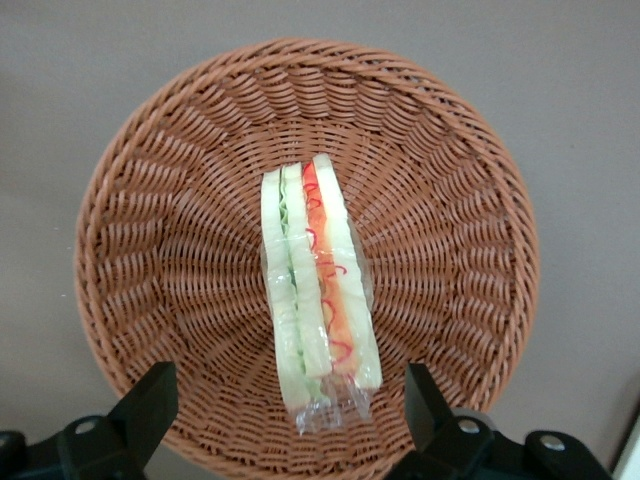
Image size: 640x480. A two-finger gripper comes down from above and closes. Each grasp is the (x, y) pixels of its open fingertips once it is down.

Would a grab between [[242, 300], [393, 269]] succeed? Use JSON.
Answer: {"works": true}

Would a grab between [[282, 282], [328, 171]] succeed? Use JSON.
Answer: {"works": false, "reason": "finger_hits_object"}

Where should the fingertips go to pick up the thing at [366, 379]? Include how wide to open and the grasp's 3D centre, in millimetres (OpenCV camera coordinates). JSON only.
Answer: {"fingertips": [[248, 296], [384, 261]], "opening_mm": 78, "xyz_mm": [-4, 19, 214]}

